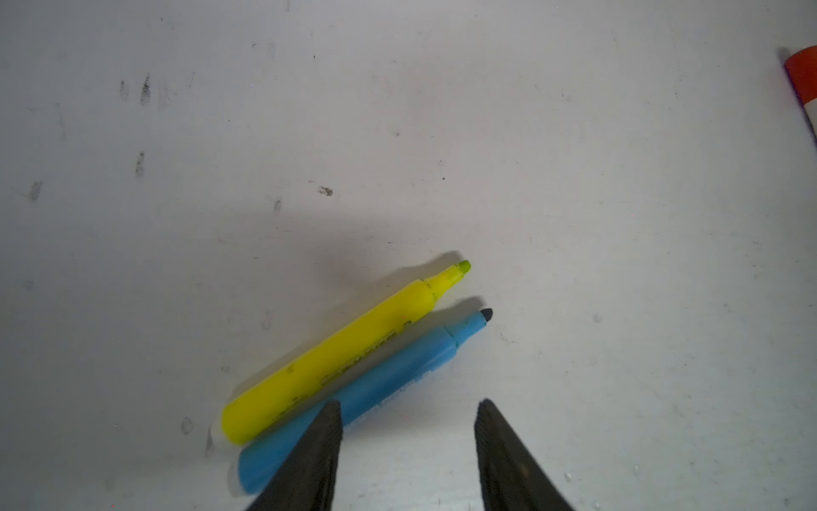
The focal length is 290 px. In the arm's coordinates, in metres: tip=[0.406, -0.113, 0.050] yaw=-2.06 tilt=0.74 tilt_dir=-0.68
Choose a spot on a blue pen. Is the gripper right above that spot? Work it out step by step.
Blue pen: at (398, 371)
Going straight down, the gripper lands at: (392, 396)
Gap right in the image ≈ 0.003 m
Gap up in the image ≈ 0.009 m
Image right, in the arm's axes = (cos(yaw), sin(yaw)) = (cos(-2.06), sin(-2.06)) = (-0.470, -0.883)
Image up, in the arm's axes = (-sin(yaw), cos(yaw)) = (0.883, -0.470)
Move = gap right · image right + gap up · image up = 0.003 · (-0.470, -0.883) + 0.009 · (0.883, -0.470) = (0.007, -0.007) m
Goal = tip + move = (0.406, -0.113) + (0.007, -0.007) = (0.413, -0.120) m
Distance to move = √(0.007² + (-0.007)²) = 0.010 m
Lined up (within 0.02 m)? 0.010 < 0.02, so yes
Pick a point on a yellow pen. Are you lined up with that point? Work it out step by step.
Yellow pen: at (336, 349)
Going straight down, the gripper lands at: (392, 396)
Gap right in the image ≈ -0.023 m
Gap up in the image ≈ 0.018 m
Image right, in the arm's axes = (cos(yaw), sin(yaw)) = (cos(-2.06), sin(-2.06)) = (-0.470, -0.883)
Image up, in the arm's axes = (-sin(yaw), cos(yaw)) = (0.883, -0.470)
Move = gap right · image right + gap up · image up = -0.023 · (-0.470, -0.883) + 0.018 · (0.883, -0.470) = (0.027, 0.012) m
Goal = tip + move = (0.406, -0.113) + (0.027, 0.012) = (0.433, -0.101) m
Distance to move = √(0.027² + 0.012²) = 0.030 m
Lined up (within 0.02 m)? 0.030 ≥ 0.02, so no
